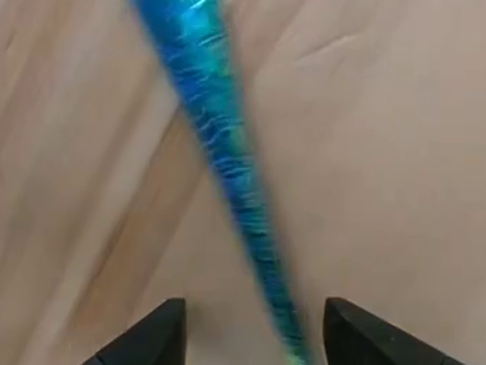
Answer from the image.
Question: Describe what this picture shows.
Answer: A shiny blue-green tapering object lies over a tan, brownish surface, with two dark gripper fingertips at the bottom edge.

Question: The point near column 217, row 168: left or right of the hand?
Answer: The answer is left.

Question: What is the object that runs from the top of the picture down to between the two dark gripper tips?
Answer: It is a long, narrow, shiny blue-green strip that tapers toward the bottom.

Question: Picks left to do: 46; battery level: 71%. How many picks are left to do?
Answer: 46 picks

